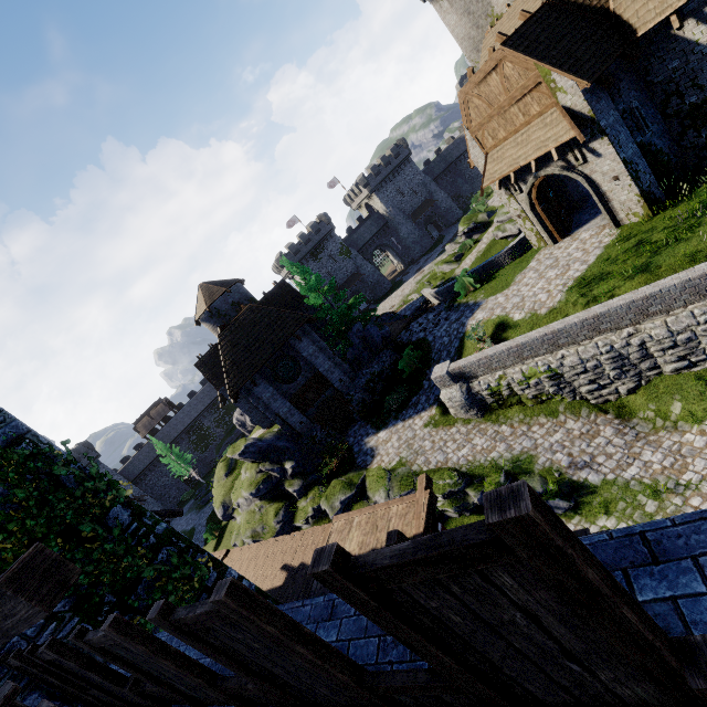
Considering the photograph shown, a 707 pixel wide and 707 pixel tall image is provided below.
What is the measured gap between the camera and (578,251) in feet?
55.3

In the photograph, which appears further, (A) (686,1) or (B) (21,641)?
(A) (686,1)

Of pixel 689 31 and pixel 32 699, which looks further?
pixel 689 31

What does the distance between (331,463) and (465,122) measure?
63.7 feet

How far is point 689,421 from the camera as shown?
475 inches

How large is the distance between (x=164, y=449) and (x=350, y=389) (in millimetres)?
41193

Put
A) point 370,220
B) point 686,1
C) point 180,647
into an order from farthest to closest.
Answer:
point 370,220 → point 686,1 → point 180,647

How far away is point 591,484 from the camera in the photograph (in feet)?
41.8

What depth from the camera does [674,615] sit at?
6.42 feet

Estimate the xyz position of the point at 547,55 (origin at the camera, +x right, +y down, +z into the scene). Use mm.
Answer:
(7305, -11218, 13320)

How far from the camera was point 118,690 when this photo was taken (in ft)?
15.7

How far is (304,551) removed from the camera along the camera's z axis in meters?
12.3

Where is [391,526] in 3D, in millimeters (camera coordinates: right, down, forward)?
(1076, 4879, 9977)

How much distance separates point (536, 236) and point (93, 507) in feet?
73.1

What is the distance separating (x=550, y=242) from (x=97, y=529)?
22.1 meters

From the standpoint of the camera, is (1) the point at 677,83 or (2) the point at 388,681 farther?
(1) the point at 677,83

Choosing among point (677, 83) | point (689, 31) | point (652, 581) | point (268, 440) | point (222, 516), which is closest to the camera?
point (652, 581)

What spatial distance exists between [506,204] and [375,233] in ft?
158

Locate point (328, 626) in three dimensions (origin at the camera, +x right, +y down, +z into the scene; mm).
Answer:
(-256, 2816, 3641)

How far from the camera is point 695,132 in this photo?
551 inches

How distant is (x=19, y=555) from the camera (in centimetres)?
651

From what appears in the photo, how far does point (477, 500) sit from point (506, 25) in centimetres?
4221

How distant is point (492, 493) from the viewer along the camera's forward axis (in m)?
1.25
